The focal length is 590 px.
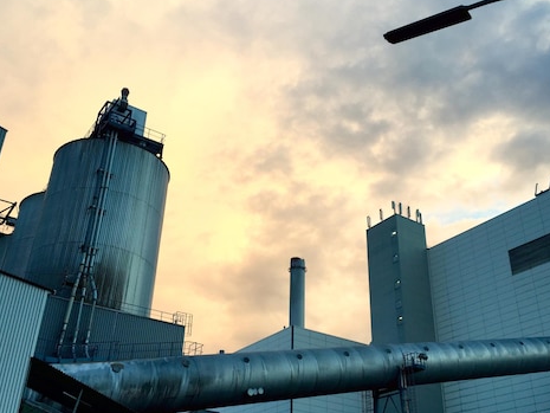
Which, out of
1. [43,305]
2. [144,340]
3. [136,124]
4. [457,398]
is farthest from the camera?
[457,398]

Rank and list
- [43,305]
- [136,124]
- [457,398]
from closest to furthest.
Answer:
[43,305]
[136,124]
[457,398]

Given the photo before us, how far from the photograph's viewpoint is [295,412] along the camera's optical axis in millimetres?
42927

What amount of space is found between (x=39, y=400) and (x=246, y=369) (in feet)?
24.4

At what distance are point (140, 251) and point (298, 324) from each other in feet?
78.5

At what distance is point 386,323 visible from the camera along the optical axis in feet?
154

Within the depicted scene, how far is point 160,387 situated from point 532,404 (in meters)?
26.9

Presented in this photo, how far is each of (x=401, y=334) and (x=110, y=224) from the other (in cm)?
2575

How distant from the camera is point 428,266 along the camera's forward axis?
161 feet

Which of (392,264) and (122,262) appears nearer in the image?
(122,262)

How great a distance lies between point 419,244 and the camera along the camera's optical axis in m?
49.5

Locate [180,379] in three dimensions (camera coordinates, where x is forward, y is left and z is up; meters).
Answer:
(21.26, 3.39, -6.20)

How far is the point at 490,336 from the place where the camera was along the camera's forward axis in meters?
41.8

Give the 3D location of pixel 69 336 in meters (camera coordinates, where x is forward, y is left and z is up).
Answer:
(24.70, 8.54, -5.41)

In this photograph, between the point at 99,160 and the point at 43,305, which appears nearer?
the point at 43,305

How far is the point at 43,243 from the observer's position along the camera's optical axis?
2885 cm

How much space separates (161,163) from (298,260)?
23.0 meters

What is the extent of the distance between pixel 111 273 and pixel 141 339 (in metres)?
3.50

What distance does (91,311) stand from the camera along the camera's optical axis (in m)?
25.7

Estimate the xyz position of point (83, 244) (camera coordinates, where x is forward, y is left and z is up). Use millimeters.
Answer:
(27918, 9002, -1780)

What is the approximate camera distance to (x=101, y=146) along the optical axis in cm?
3101

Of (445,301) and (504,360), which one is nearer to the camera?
(504,360)

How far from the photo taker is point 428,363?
28110 millimetres
